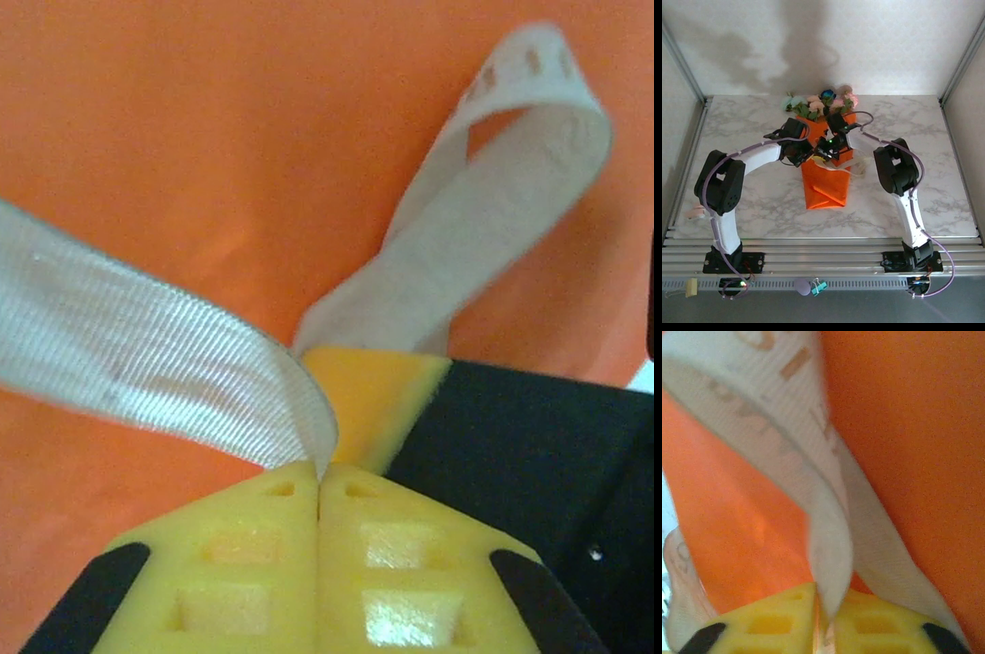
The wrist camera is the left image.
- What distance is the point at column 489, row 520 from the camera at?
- The camera is separated from the point at column 489, row 520 by 9.0 cm.
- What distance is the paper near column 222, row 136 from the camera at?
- The camera is separated from the paper near column 222, row 136 by 11.2 cm.
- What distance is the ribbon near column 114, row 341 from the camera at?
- The camera is separated from the ribbon near column 114, row 341 by 10.8 cm.
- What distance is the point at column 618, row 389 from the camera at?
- The camera is separated from the point at column 618, row 389 by 9.2 cm.
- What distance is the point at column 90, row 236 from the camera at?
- The camera is separated from the point at column 90, row 236 by 10.4 cm.
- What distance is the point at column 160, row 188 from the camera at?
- The camera is separated from the point at column 160, row 188 by 10.9 cm.
